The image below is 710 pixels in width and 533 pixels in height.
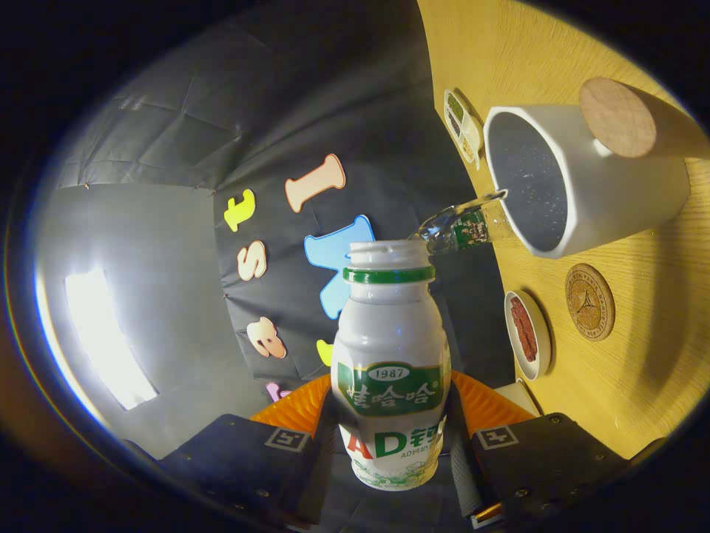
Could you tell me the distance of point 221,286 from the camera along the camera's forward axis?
1.224 metres

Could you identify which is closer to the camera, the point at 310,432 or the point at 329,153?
the point at 310,432

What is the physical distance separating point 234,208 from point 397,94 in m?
0.998

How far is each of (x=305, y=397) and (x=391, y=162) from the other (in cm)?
85.2

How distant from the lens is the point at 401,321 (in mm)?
90

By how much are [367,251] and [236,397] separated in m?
1.594

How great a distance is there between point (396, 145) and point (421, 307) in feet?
2.803

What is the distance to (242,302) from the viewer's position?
1.146 metres

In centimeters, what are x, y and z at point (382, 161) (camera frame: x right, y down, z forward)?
(8.4, -43.5, 79.2)

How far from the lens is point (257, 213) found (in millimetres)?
1078

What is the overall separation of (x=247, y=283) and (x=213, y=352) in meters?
0.642

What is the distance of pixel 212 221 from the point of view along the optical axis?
4.068ft

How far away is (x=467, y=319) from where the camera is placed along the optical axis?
0.674 meters

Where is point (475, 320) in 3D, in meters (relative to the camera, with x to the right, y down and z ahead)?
(0.368, 0.193, 0.663)

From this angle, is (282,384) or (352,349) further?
(282,384)

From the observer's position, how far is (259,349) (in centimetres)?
110.1

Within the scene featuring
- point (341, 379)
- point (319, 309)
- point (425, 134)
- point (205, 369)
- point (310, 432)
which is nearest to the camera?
point (310, 432)

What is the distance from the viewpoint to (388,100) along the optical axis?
0.729 m

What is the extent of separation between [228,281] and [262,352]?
0.463 m

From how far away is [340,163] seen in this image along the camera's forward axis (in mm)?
867

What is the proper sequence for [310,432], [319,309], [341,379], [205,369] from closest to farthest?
[310,432], [341,379], [319,309], [205,369]

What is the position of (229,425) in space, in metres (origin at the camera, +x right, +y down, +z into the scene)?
(-0.053, 0.067, 0.064)

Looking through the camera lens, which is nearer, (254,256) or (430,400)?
(430,400)
